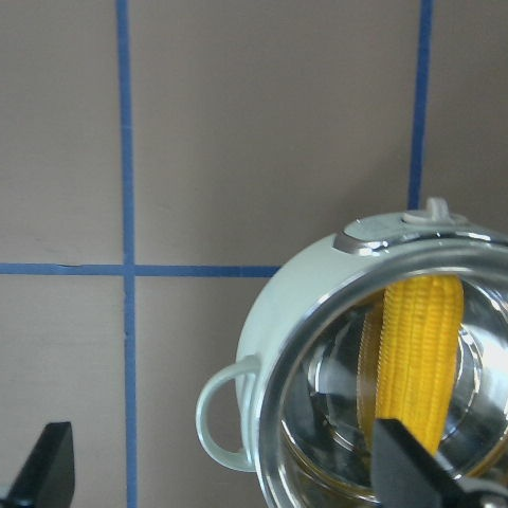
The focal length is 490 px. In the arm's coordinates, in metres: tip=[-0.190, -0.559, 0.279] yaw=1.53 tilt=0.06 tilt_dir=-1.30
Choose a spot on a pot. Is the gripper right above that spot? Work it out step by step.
Pot: at (294, 369)
Going straight down, the gripper lands at: (211, 283)
Gap right in the image ≈ 0.050 m
Gap up in the image ≈ -0.031 m
Image right, in the arm's axes = (cos(yaw), sin(yaw)) = (cos(1.53), sin(1.53)) = (0.041, 0.999)
Image up, in the arm's axes = (-sin(yaw), cos(yaw)) = (-0.999, 0.041)
Move = gap right × image right + gap up × image up = 0.050 × (0.041, 0.999) + (-0.031) × (-0.999, 0.041) = (0.033, 0.049) m
Goal = tip + move = (-0.190, -0.559) + (0.033, 0.049) = (-0.157, -0.510) m
Distance to move = √(0.033² + 0.049²) = 0.059 m
Lined up (within 0.02 m)? 0.059 ≥ 0.02, so no
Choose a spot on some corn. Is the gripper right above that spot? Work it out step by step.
Corn: at (423, 306)
Going straight down, the gripper lands at: (211, 283)
Gap right in the image ≈ 0.142 m
Gap up in the image ≈ 0.002 m
Image right, in the arm's axes = (cos(yaw), sin(yaw)) = (cos(1.53), sin(1.53)) = (0.041, 0.999)
Image up, in the arm's axes = (-sin(yaw), cos(yaw)) = (-0.999, 0.041)
Move = gap right × image right + gap up × image up = 0.142 × (0.041, 0.999) + 0.002 × (-0.999, 0.041) = (0.004, 0.142) m
Goal = tip + move = (-0.190, -0.559) + (0.004, 0.142) = (-0.186, -0.417) m
Distance to move = √(0.004² + 0.142²) = 0.142 m
Lined up (within 0.02 m)? 0.142 ≥ 0.02, so no
